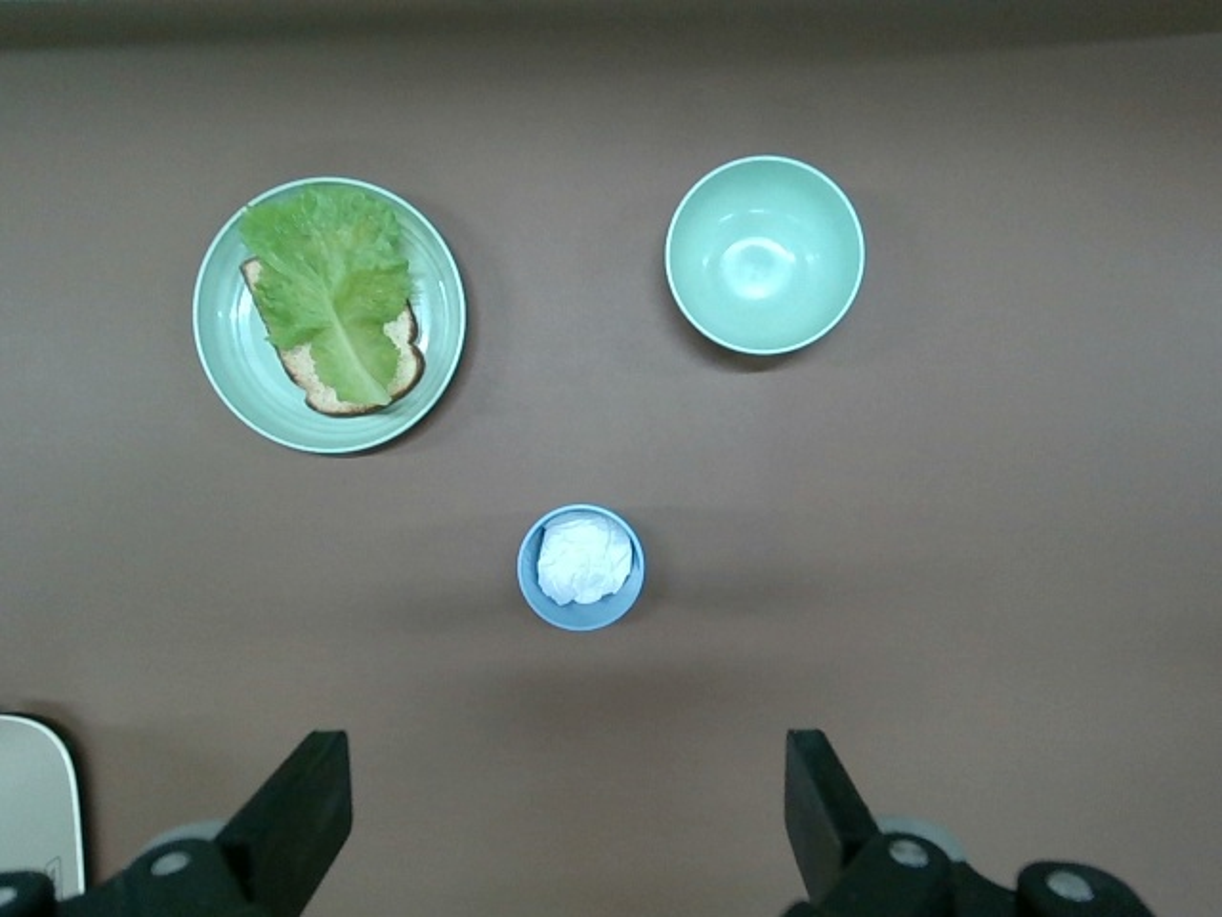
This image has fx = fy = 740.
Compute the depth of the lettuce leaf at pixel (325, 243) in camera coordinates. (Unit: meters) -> That's 0.528 meters.
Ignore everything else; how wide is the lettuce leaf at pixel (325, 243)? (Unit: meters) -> Approximately 0.110 meters.
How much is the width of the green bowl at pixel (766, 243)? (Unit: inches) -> 5.3 inches or so.
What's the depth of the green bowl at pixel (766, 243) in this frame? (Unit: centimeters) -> I'd say 54.0 centimeters.
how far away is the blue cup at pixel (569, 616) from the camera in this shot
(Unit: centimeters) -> It's 52.0 centimeters away.
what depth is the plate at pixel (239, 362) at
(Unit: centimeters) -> 54.7 centimeters or so.
